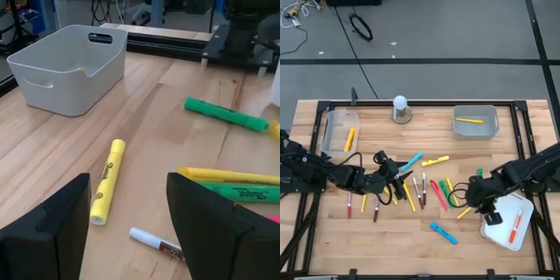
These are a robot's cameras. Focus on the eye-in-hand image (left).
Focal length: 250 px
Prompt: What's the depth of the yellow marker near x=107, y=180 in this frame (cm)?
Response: 27.8 centimetres

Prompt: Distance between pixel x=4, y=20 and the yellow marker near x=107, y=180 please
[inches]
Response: 116.3 inches

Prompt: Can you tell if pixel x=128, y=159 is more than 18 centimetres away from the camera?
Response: yes

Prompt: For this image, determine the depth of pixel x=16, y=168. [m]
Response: 0.309 metres

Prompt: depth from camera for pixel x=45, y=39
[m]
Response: 0.448 metres

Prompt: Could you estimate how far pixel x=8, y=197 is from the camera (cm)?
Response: 27.4 centimetres

